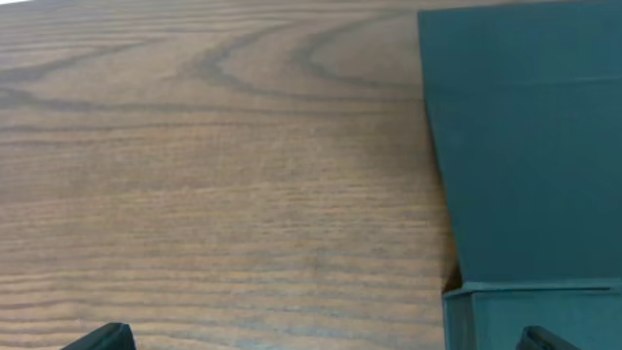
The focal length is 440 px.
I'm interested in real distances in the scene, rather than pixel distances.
The point at (x=304, y=183) lies at a distance from the point at (x=184, y=258) of about 11.3 centimetres.
The photo places the point at (x=397, y=136) at a depth of 36.0 centimetres.
The point at (x=518, y=10) appears at a camera distance of 38.0 centimetres.
The point at (x=397, y=136) and the point at (x=445, y=333) are 15.6 centimetres apart.
The point at (x=237, y=53) sits 40.1 centimetres from the camera.
The depth of the point at (x=327, y=221) is 34.7 centimetres.
The z-distance from the camera to the point at (x=304, y=183) is 35.8 centimetres.
